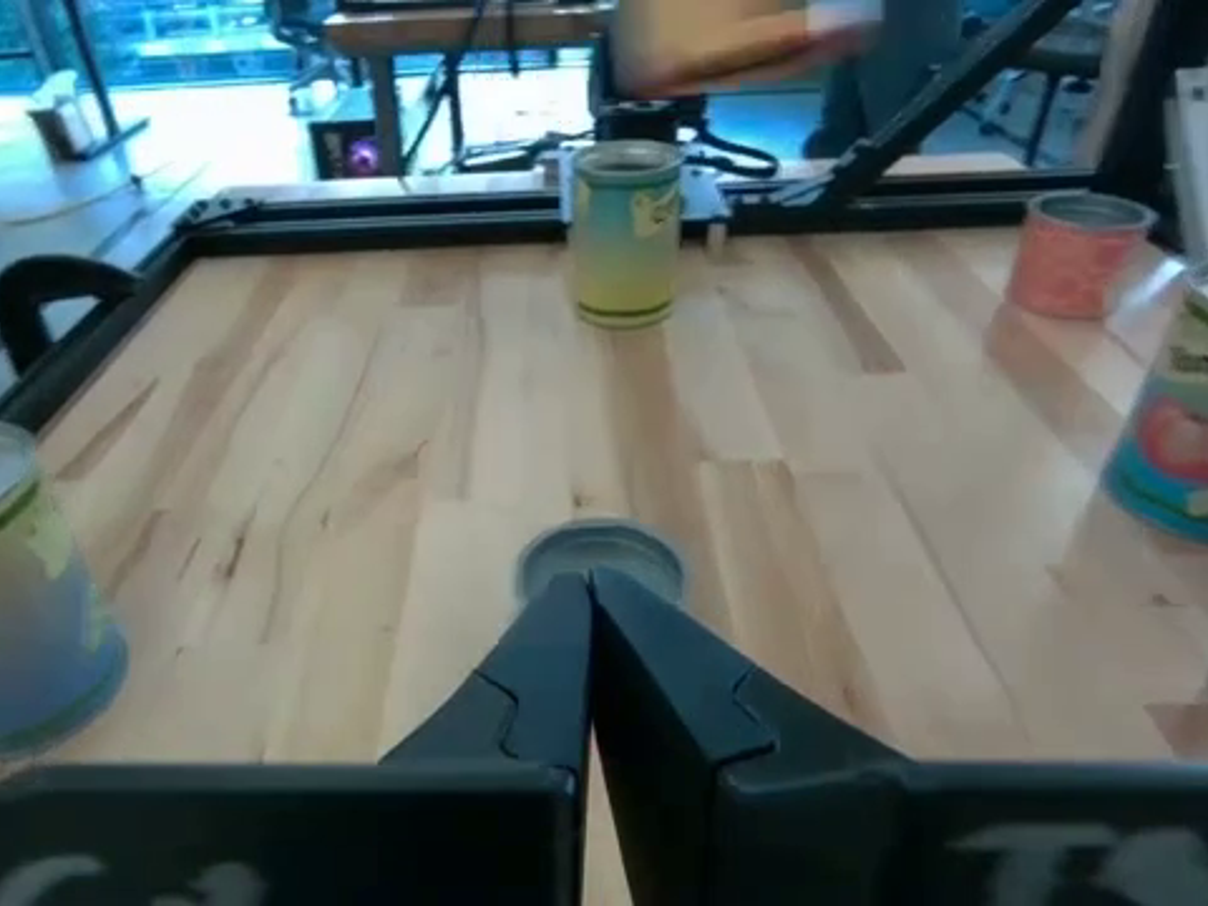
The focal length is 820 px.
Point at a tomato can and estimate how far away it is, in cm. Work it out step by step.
Position in the image: (1088, 227)
Edges: (1065, 315), (1095, 195)
Span in the image = √((1095 − 1065)² + (315 − 195)²) = 124 px
True span ≈ 7.7 cm
Depth = focal length × true span ÷ span in the image = 820 × 7.7 ÷ 124 = 50.9 cm
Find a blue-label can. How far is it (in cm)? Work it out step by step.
Position in the image: (625, 172)
Edges: (625, 142), (625, 325)
Span in the image = 325 − 142 = 183 px
True span ≈ 11.1 cm
Depth = focal length × true span ÷ span in the image = 820 × 11.1 ÷ 183 = 49.7 cm
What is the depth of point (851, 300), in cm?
53.5
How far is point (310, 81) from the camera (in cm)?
387.2
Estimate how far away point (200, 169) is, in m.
3.491
